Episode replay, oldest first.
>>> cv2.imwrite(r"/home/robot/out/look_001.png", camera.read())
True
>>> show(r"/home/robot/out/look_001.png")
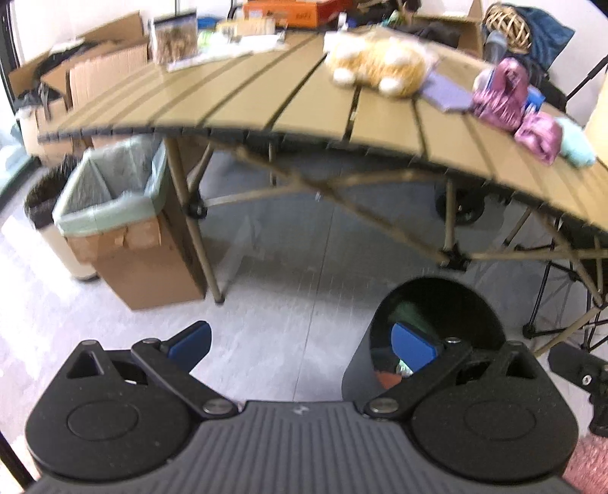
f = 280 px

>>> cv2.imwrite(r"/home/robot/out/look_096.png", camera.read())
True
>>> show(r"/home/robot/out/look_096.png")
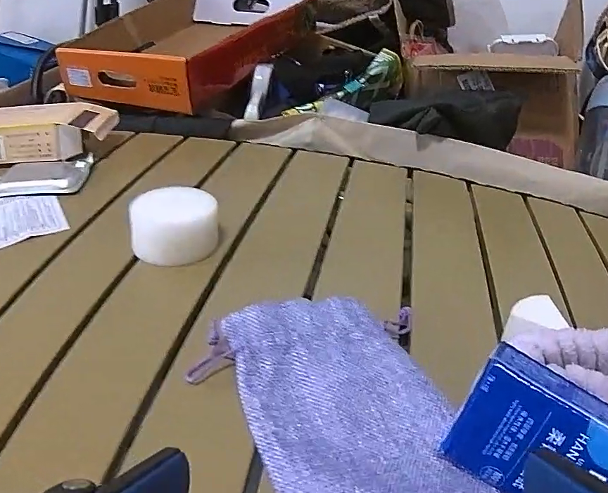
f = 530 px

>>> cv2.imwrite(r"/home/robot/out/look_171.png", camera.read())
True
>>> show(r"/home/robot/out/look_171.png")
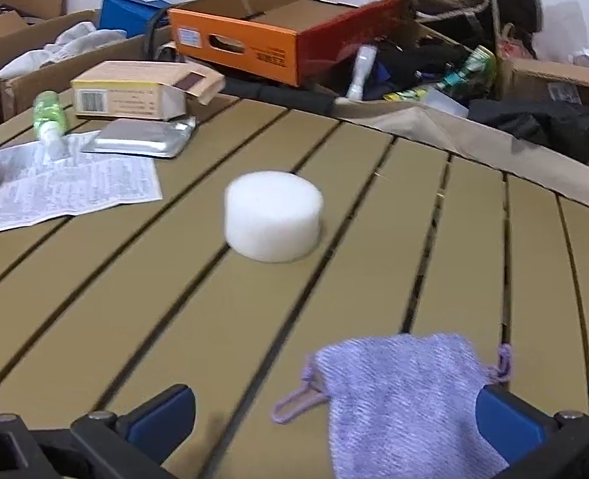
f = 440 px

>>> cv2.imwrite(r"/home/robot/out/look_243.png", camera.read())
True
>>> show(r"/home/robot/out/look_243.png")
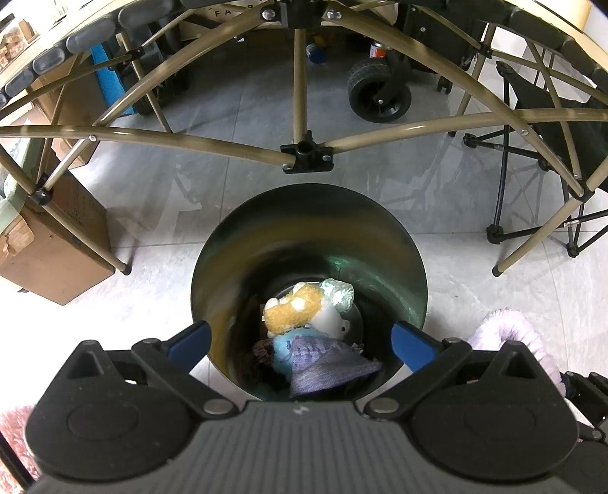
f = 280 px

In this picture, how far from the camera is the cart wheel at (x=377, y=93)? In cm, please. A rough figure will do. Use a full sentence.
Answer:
The camera is separated from the cart wheel at (x=377, y=93) by 61 centimetres.
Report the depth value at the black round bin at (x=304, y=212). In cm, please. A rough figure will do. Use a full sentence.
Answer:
The photo places the black round bin at (x=304, y=212) at a depth of 33 centimetres.
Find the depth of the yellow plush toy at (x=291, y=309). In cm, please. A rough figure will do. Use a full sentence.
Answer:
Along the camera's viewing axis, the yellow plush toy at (x=291, y=309) is 42 centimetres out.
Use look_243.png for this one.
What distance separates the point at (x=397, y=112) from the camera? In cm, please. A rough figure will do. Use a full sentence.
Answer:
The photo places the point at (x=397, y=112) at a depth of 66 centimetres.
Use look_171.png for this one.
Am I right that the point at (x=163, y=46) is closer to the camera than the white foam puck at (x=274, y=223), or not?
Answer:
No
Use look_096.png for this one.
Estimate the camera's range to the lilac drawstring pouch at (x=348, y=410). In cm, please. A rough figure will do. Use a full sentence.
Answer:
The camera sees the lilac drawstring pouch at (x=348, y=410) at a depth of 23 centimetres.
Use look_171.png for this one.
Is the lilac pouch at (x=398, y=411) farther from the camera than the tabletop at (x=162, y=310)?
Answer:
No
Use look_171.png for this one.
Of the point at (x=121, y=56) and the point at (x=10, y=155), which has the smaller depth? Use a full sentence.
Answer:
Comparing how far the point at (x=121, y=56) and the point at (x=10, y=155) are from the camera, the nearer is the point at (x=10, y=155).
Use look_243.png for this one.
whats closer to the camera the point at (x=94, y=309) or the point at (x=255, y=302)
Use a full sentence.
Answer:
Comparing the point at (x=94, y=309) with the point at (x=255, y=302), the nearer to the camera is the point at (x=255, y=302).
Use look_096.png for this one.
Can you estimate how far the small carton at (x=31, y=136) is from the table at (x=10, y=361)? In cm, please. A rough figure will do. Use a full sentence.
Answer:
The table at (x=10, y=361) and the small carton at (x=31, y=136) sit about 29 centimetres from each other.
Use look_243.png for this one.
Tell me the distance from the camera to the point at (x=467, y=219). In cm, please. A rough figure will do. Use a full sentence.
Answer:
The point at (x=467, y=219) lies at roughly 57 centimetres from the camera.
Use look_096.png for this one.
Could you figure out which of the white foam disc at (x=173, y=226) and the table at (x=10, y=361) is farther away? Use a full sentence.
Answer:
Between the white foam disc at (x=173, y=226) and the table at (x=10, y=361), the object deeper in the scene is the white foam disc.
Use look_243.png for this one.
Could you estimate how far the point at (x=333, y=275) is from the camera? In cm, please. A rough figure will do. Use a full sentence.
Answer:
The estimated depth of the point at (x=333, y=275) from the camera is 48 centimetres.
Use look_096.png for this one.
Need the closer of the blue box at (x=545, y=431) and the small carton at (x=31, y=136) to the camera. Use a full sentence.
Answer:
The blue box at (x=545, y=431) and the small carton at (x=31, y=136) differ in depth, and the closer of them is the blue box.
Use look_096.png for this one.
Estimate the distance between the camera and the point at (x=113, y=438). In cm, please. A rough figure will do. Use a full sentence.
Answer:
The camera sees the point at (x=113, y=438) at a depth of 21 centimetres.
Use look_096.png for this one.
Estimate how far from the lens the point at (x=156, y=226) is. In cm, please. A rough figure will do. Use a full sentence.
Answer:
From the lens, the point at (x=156, y=226) is about 33 centimetres away.
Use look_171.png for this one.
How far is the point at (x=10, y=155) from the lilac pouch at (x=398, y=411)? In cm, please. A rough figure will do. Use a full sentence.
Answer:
A straight line from the point at (x=10, y=155) to the lilac pouch at (x=398, y=411) would be 40 centimetres long.
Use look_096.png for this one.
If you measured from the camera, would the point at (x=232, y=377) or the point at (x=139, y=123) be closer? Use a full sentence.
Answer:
Looking at the point at (x=232, y=377) and the point at (x=139, y=123), the camera sits closer to the point at (x=232, y=377).
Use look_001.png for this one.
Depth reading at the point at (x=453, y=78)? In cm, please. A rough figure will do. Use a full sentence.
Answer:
Seen from the camera, the point at (x=453, y=78) lies at a depth of 36 centimetres.
